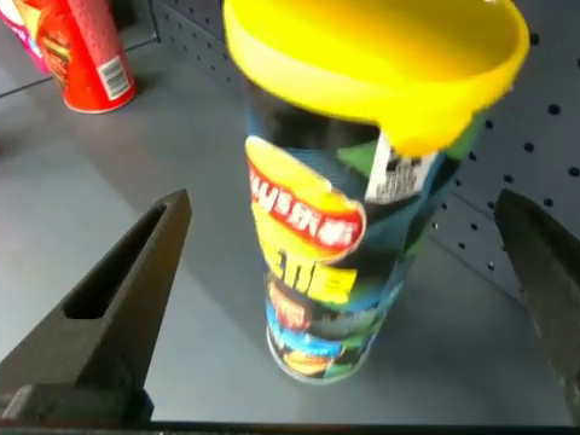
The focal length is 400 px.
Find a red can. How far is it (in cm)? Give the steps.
Pixel: (71, 25)
Opposite edges: (46, 63), (116, 30)
Apparent size = sqrt((116 - 46)^2 + (63 - 30)^2) = 77 px
True size: about 6.3 cm
Depth = focal length * true size / apparent size = 400 * 6.3 / 77 = 32.7 cm
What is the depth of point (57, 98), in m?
0.376
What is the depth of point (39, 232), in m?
0.285
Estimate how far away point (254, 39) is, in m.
0.075
